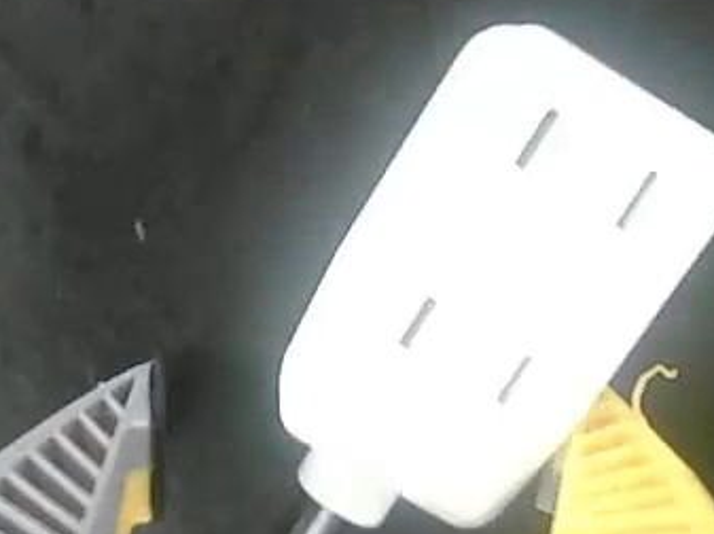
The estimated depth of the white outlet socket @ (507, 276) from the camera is 103 mm.
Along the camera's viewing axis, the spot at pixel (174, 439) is 125 mm out.
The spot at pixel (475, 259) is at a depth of 103 mm.
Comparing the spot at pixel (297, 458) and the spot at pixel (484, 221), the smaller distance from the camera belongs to the spot at pixel (484, 221).
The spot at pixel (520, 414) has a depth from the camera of 106 mm.
